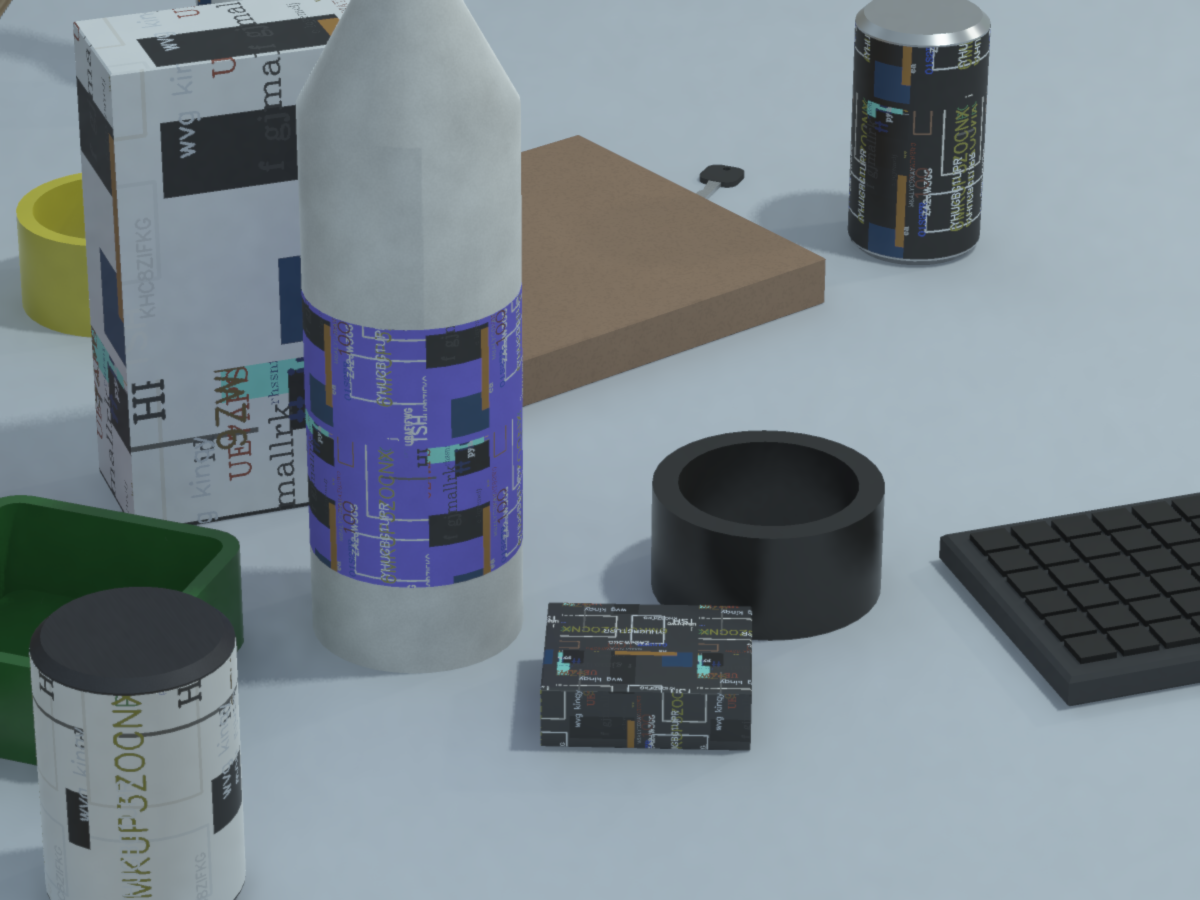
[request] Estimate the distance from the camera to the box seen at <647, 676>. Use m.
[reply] The camera is 1.60 meters from the box seen at <647, 676>.
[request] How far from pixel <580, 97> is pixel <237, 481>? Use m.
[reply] My estimate is 0.51 meters.
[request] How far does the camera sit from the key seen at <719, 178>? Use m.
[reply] Looks like 2.10 meters.
